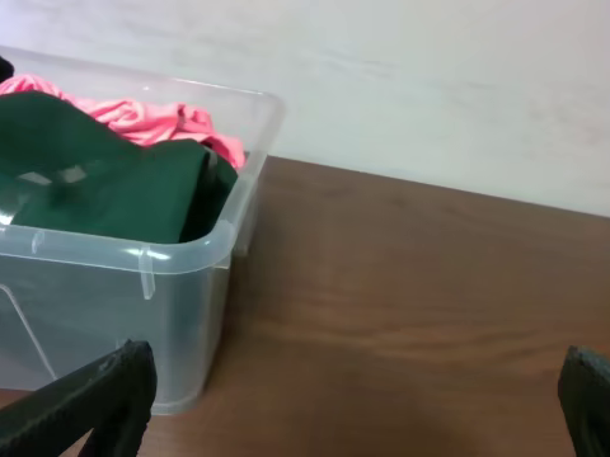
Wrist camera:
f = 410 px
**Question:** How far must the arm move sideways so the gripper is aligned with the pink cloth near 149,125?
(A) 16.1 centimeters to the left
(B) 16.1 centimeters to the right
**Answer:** A

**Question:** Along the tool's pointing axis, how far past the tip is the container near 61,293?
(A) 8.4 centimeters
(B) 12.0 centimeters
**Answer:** A

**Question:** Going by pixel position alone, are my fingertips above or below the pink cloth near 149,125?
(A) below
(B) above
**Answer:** A

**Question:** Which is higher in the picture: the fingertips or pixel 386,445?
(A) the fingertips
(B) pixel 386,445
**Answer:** A

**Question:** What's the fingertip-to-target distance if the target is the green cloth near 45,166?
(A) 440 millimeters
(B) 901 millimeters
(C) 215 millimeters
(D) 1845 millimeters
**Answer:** C

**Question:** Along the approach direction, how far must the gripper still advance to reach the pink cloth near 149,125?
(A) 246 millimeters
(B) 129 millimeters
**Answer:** A

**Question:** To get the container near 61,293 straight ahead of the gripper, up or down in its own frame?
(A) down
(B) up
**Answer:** A

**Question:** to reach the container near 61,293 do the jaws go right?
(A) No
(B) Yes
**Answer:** A

